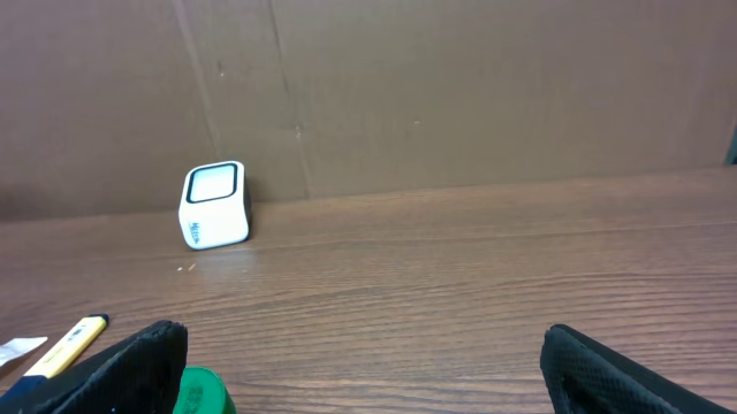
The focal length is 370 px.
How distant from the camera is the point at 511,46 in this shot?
0.522 meters

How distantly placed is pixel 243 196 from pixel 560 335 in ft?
1.632

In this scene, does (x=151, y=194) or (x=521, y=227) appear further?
(x=151, y=194)

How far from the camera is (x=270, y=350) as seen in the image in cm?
34.1

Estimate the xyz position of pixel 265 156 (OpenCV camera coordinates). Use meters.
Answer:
(-0.168, -0.081, 0.629)

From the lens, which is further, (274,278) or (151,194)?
(151,194)

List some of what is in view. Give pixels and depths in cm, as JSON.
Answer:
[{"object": "brown cardboard wall", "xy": [461, 91], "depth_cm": 55.4}, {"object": "scanner", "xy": [215, 205], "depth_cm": 51.5}, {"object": "jar", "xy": [202, 393], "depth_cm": 20.8}]

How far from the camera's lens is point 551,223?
480 mm

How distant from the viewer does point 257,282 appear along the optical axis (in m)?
0.441

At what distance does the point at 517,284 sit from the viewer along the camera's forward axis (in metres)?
0.383

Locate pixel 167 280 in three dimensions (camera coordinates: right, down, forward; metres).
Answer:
(-0.251, 0.095, 0.471)

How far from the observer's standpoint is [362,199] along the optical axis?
2.047 feet

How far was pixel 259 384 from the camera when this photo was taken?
308 millimetres

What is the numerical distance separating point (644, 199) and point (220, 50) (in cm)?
64.7

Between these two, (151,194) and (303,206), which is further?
(151,194)

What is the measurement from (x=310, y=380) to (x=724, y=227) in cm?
49.4

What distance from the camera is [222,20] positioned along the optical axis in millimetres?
543

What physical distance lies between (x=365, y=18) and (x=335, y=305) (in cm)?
39.3
